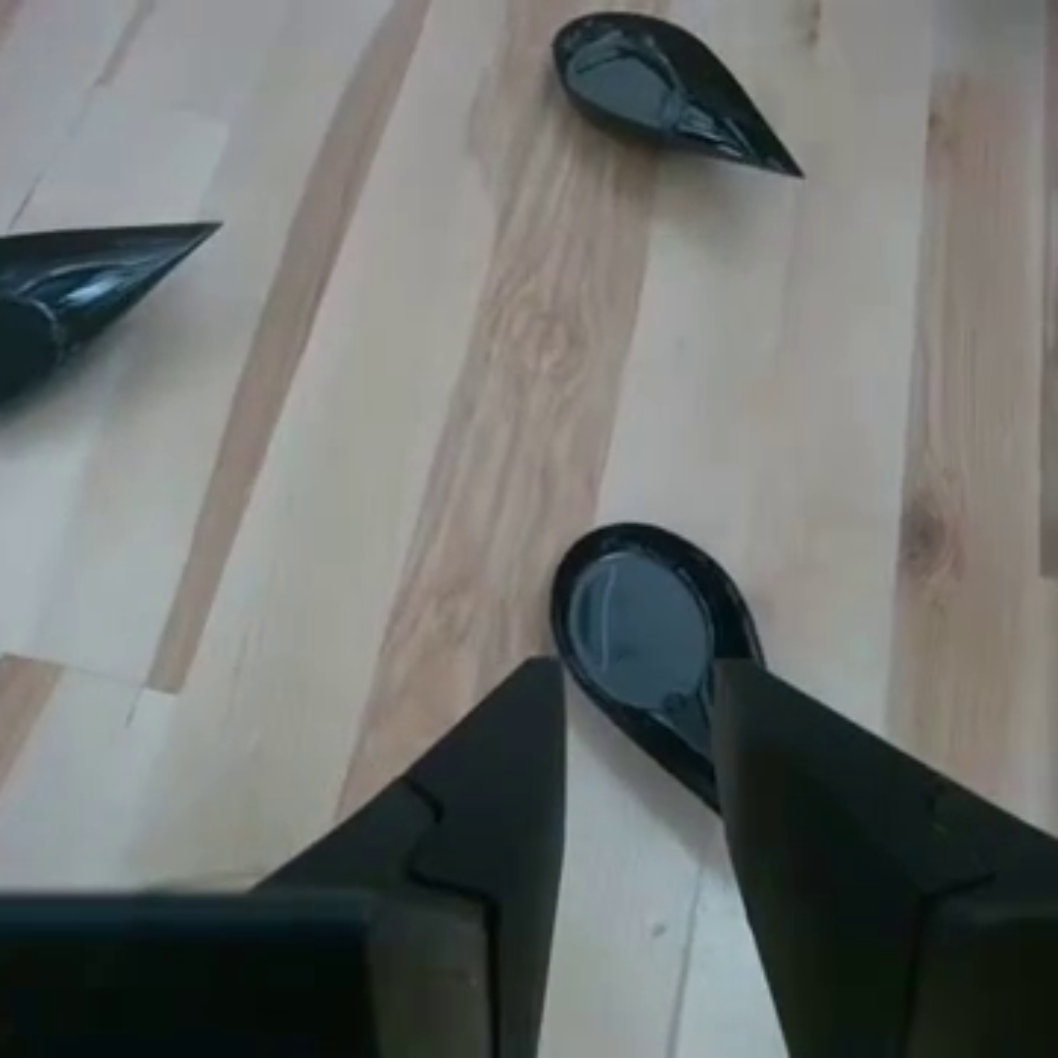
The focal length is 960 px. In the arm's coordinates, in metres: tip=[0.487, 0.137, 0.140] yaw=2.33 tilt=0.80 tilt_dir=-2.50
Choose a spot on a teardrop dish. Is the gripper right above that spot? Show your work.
Teardrop dish: pixel (645, 624)
Where the gripper would land: (528, 844)
Offset right in the picture ≈ 0.028 m
Offset up in the picture ≈ 0.053 m
Picture right, in the arm's axes = (cos(yaw), sin(yaw)) = (cos(2.33), sin(2.33)) = (-0.688, 0.725)
Picture up, in the arm's axes = (-sin(yaw), cos(yaw)) = (-0.725, -0.688)
Move = offset right × picture right + offset up × picture up = 0.028 × (-0.688, 0.725) + 0.053 × (-0.725, -0.688) = (-0.058, -0.016) m
Target = tip + move = (0.487, 0.137) + (-0.058, -0.016) = (0.429, 0.121) m
Length of the move = √((-0.058)² + (-0.016)²) = 0.060 m
Lined up (within 0.02 m)? 0.060 ≥ 0.02, so no
